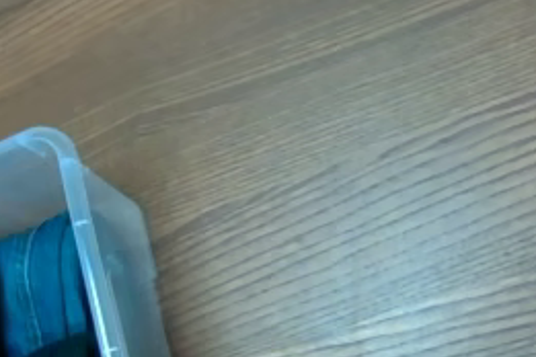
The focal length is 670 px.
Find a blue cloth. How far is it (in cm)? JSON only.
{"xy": [35, 257], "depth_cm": 47.1}
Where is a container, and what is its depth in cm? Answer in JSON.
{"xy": [17, 181], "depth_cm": 46.6}
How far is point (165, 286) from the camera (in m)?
0.531
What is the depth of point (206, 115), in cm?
55.2
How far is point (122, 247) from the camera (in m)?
0.490
